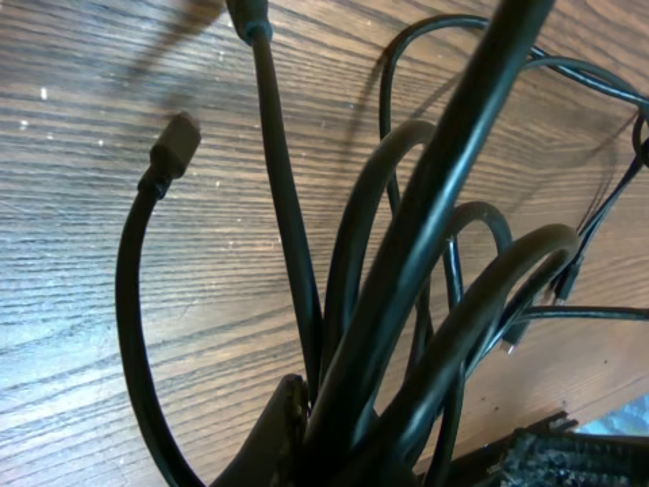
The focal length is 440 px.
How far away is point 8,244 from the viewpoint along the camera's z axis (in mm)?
138

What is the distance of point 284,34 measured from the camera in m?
0.152

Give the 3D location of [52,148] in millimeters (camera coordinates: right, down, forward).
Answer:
(-82, -29, 132)

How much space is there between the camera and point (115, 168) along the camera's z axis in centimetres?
14.4

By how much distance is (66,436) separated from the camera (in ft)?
0.592

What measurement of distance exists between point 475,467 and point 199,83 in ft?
1.314

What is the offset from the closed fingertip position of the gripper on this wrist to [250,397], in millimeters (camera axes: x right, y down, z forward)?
(-38, 45, 130)

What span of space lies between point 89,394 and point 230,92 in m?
0.131

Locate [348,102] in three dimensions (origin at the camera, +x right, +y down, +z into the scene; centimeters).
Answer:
(1.0, -5.7, 17.7)

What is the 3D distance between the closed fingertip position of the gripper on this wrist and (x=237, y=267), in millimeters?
100

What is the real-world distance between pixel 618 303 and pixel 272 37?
1.457 feet

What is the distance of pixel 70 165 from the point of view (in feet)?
0.449

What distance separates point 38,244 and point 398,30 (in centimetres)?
15.2

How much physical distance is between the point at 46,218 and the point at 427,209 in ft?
0.423

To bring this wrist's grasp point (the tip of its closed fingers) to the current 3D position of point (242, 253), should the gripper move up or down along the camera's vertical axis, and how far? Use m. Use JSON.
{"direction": "up", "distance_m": 0.030}

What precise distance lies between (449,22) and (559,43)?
3.17 inches

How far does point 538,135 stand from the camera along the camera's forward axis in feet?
0.817

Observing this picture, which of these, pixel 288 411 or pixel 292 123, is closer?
pixel 288 411

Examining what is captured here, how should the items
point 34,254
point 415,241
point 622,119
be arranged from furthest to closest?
point 622,119 → point 34,254 → point 415,241

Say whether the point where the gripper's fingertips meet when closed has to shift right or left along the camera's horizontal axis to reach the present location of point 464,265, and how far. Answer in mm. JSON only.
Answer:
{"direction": "right", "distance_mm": 86}

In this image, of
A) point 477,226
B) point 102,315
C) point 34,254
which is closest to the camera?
point 34,254

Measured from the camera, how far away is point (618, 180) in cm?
32.1

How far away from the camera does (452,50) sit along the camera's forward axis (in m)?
0.191

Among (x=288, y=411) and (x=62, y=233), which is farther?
(x=62, y=233)

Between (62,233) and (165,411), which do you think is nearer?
(62,233)

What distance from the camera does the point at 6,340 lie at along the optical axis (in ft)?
0.494

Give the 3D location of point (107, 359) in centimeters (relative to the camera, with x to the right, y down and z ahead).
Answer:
(-8.6, 4.6, 17.4)
